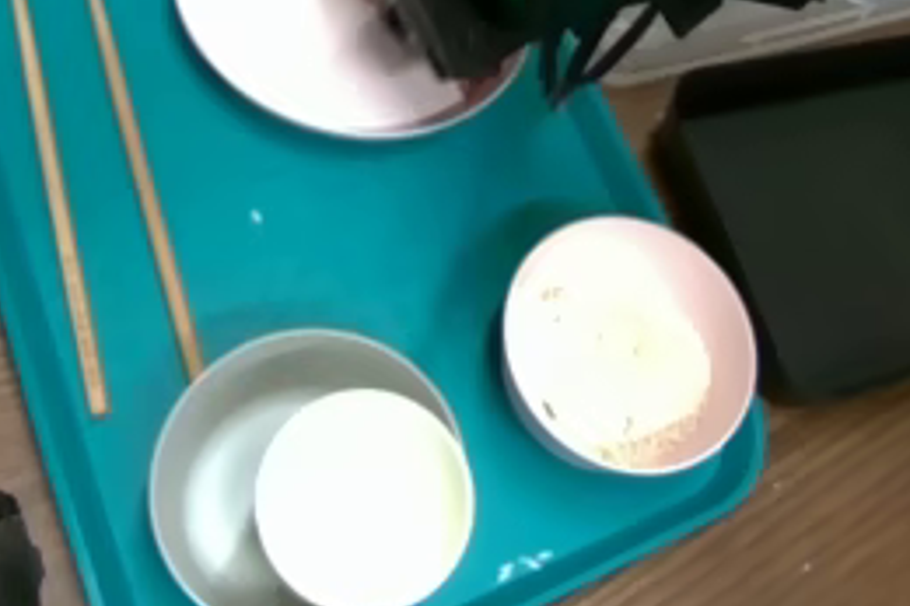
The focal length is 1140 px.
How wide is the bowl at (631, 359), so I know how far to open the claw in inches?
4.5 inches
